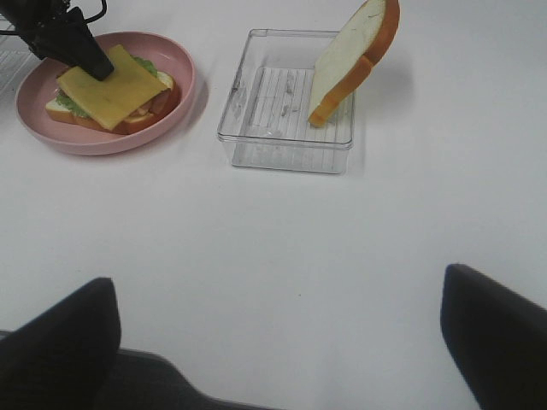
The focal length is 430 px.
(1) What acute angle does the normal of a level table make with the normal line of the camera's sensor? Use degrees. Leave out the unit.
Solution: 36
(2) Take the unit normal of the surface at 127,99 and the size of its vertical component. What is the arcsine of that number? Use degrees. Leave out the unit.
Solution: 85
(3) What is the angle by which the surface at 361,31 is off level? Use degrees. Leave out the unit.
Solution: 57
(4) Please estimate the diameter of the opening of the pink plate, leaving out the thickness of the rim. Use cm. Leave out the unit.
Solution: 19
